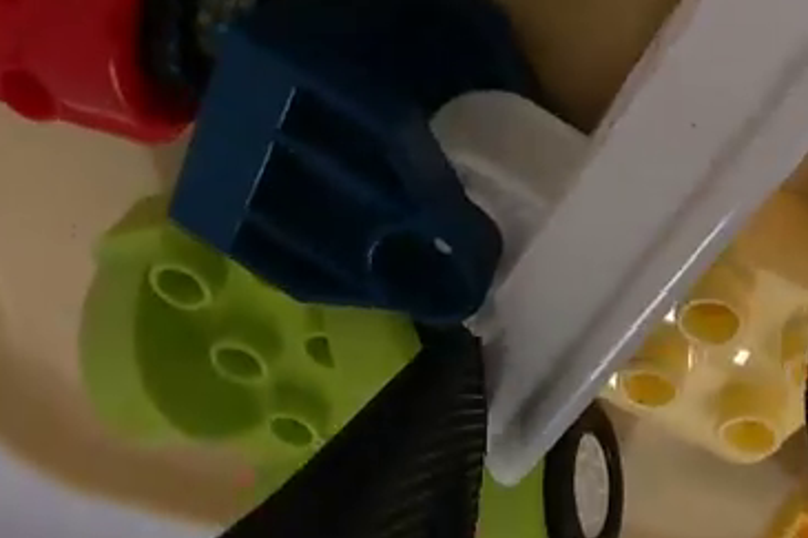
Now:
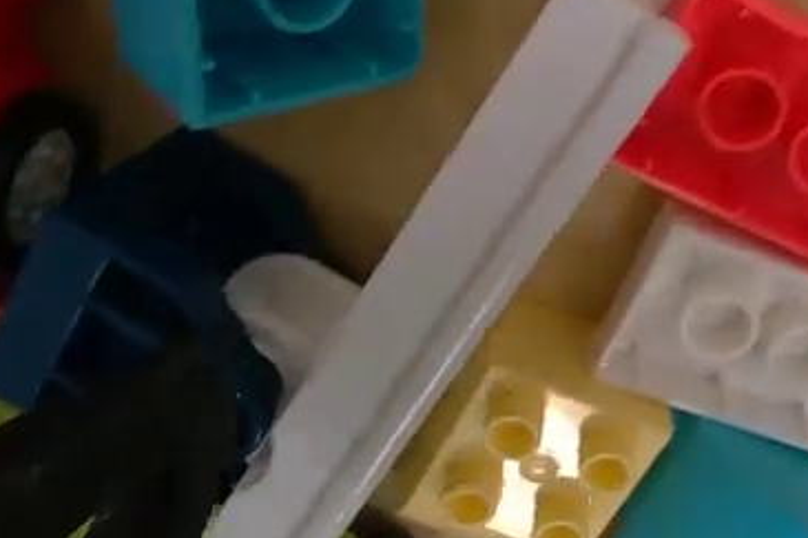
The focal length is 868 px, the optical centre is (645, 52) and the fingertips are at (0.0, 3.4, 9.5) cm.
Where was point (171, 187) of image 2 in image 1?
[370, 4]
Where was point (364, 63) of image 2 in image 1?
out of view
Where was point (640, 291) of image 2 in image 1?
out of view
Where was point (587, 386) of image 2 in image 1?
out of view
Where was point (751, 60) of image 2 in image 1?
out of view
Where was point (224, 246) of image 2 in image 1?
[427, 79]
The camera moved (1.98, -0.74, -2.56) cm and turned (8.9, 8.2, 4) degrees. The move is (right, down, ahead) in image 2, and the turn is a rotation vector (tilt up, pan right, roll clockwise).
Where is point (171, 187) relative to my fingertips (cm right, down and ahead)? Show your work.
Same point in image 1: (370, 4)
Lens distortion: too large to triangulate
Depth by eye ≈ 12.4 cm
Right of the camera = (x - centre x) · depth / focal length = (171 - 645) · 12.4 / 868 = -6.8 cm
Down from the camera = (y - centre y) · depth / focal length = (187 - 52) · 12.4 / 868 = 1.9 cm
Offset = (right, down, depth) - fingertips = (-6.8, 1.9, 12.4) - (0.0, 3.4, 9.5) = (-6.8, -1.5, 2.9) cm
Between the fingers? no
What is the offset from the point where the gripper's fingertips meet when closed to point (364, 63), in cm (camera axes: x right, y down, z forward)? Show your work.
Same point in image 1: out of view, so can't triangulate
Depth by eye ≈ 11.6 cm
Right of the camera = (x - centre x) · depth / focal length = (364 - 645) · 11.6 / 868 = -3.8 cm
Down from the camera = (y - centre y) · depth / focal length = (63 - 52) · 11.6 / 868 = 0.1 cm
Offset = (right, down, depth) - fingertips = (-3.8, 0.1, 11.6) - (0.0, 3.4, 9.5) = (-3.8, -3.3, 2.1) cm
Between the fingers? no
